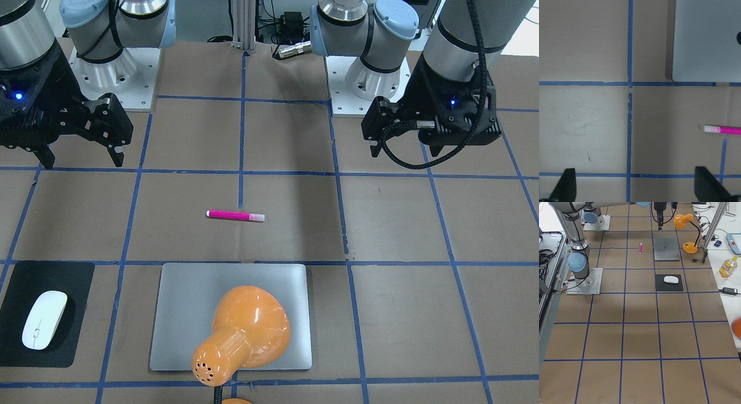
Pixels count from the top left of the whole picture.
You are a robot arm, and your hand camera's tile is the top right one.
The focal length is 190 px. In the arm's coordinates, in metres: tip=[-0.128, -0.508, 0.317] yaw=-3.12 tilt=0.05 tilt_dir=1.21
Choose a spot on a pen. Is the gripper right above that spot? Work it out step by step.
Pen: at (728, 130)
Spot straight below the gripper: (626, 104)
Gap right in the picture ≈ 0.248 m
Gap up in the picture ≈ -0.063 m
Picture right, in the arm's axes = (cos(yaw), sin(yaw)) = (cos(-3.12), sin(-3.12)) = (-1.000, -0.022)
Picture up, in the arm's axes = (-sin(yaw), cos(yaw)) = (0.022, -1.000)
Move = gap right × picture right + gap up × picture up = 0.248 × (-1.000, -0.022) + (-0.063) × (0.022, -1.000) = (-0.249, 0.058) m
Goal = tip + move = (-0.128, -0.508) + (-0.249, 0.058) = (-0.377, -0.450) m
Length of the move = √((-0.249)² + 0.058²) = 0.256 m
Lined up (within 0.02 m)? 0.256 ≥ 0.02, so no
